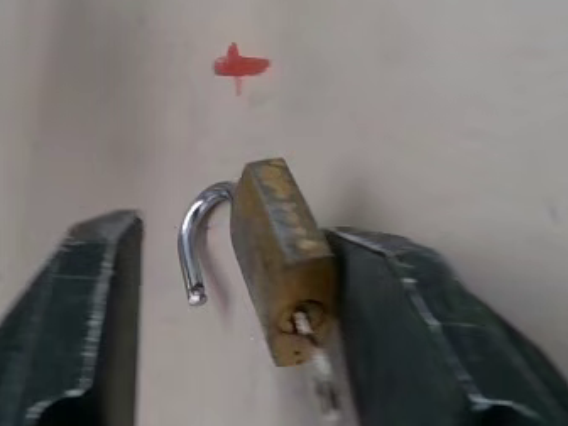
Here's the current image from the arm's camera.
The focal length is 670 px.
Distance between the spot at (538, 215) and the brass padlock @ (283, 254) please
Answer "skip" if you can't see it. Roughly 1.4 inches in a straight line.
